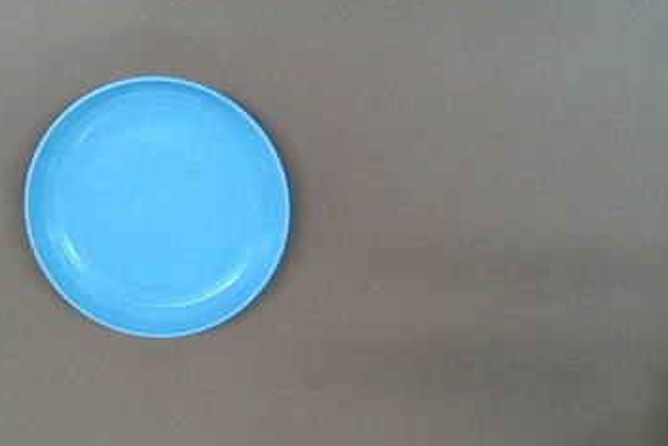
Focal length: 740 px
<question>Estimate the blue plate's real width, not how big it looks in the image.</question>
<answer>Somewhere near 20.2cm.</answer>
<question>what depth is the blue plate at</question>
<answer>Close to 56.5cm.</answer>
